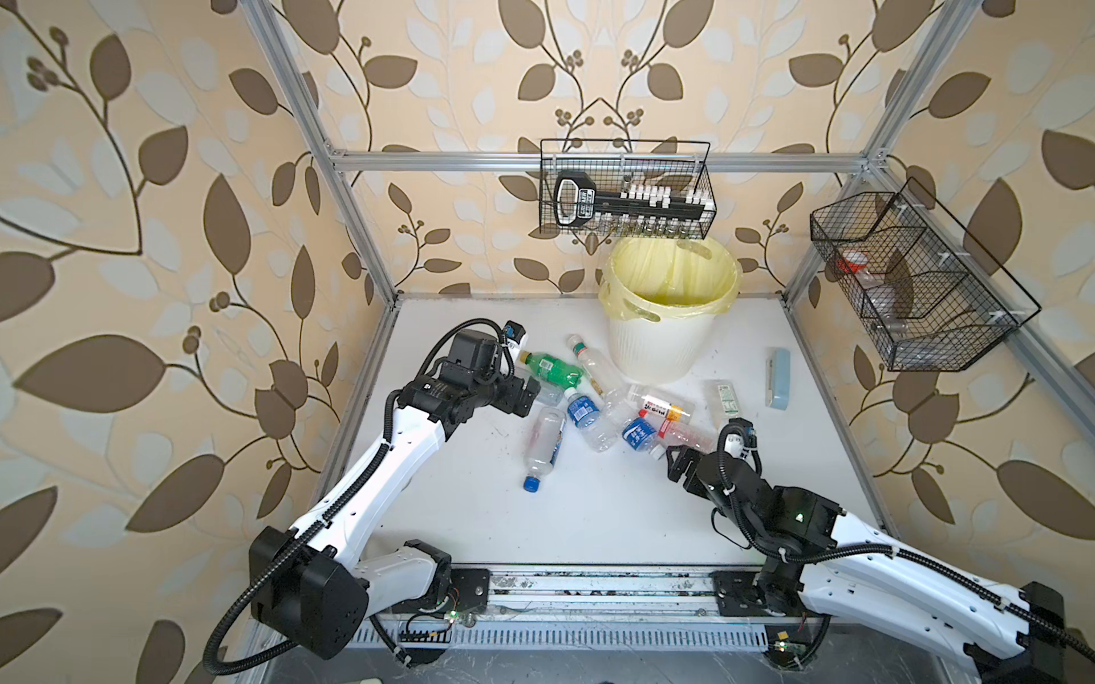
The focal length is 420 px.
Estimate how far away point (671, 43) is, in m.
0.78
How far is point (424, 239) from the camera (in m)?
1.11
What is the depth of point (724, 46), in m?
0.78
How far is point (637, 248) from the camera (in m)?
0.98
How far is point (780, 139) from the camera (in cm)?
90.7
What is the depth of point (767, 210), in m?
1.04
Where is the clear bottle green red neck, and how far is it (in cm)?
(596, 369), 102.6 cm
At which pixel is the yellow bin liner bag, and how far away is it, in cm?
(654, 279), 106.0 cm
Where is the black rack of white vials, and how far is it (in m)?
(668, 210), 0.831 m
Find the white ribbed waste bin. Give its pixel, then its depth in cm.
(659, 352), 92.9 cm
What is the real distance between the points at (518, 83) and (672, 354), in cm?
63.9
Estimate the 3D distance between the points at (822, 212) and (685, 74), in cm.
38.8
